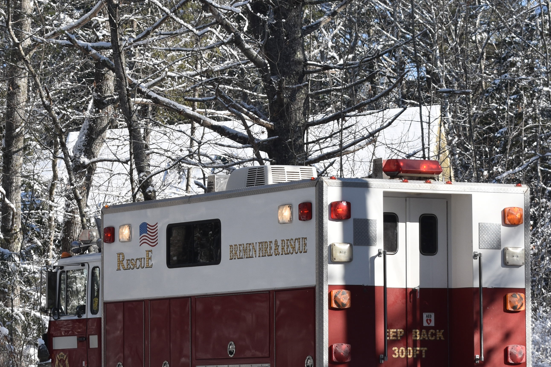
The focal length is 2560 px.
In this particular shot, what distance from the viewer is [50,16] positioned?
5569 centimetres

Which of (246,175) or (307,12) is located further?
(307,12)

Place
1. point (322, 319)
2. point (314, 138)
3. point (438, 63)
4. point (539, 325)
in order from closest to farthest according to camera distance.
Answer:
point (322, 319) < point (539, 325) < point (314, 138) < point (438, 63)

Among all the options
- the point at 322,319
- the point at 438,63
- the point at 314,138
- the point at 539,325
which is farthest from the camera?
the point at 438,63

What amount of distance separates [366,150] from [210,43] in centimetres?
2217

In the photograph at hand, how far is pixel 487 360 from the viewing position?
2666 cm

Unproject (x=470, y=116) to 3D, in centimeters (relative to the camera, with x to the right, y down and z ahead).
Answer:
(525, -181, 6939)

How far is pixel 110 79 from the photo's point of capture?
2451 inches

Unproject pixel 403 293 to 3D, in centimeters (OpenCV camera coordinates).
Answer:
(132, 114, 2655)

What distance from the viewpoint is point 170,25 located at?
5312cm

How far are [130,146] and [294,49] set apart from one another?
5.56 meters

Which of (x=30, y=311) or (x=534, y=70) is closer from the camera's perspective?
(x=30, y=311)

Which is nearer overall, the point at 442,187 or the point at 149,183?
the point at 442,187

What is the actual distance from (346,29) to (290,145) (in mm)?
26423

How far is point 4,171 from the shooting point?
61234 mm

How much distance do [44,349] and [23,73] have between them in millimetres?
23822

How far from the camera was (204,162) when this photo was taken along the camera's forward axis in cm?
4853

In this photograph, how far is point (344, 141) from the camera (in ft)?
189

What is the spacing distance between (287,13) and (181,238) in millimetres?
17062

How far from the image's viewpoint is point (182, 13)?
199ft

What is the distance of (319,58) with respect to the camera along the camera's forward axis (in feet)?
199

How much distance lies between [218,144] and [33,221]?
77.8 ft

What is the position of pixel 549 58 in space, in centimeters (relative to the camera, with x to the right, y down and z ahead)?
(701, -319, 6597)
